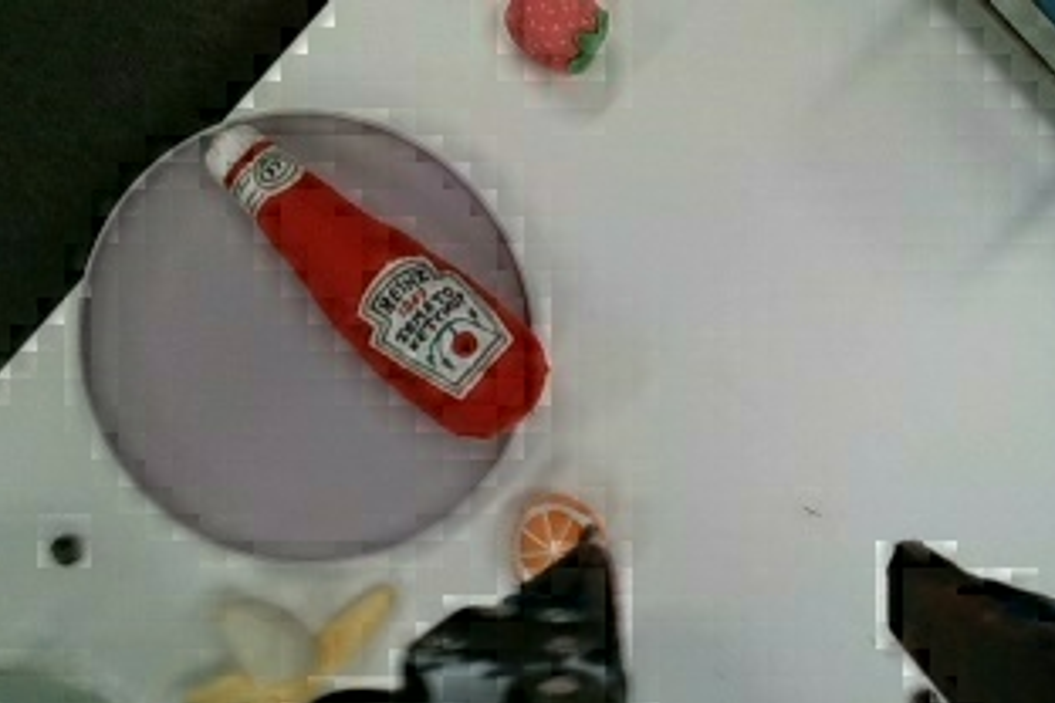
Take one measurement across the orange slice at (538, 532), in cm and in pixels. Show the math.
Physical span ≈ 5.0 cm
Edge pixels: (510, 554), (581, 501)
Span in the image = √((581 - 510)² + (554 - 501)²) = 89 px
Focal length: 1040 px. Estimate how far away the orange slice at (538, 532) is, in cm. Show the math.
Depth = focal length · physical span / span in the image = 1040 · 5.0 / 89 = 58.4 cm
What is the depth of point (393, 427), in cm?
58.2
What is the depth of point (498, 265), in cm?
59.1
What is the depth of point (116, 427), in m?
0.57
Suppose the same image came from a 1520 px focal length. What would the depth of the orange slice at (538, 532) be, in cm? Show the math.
Depth = focal length · physical span / span in the image = 1520 · 5.0 / 89 = 85.4 cm
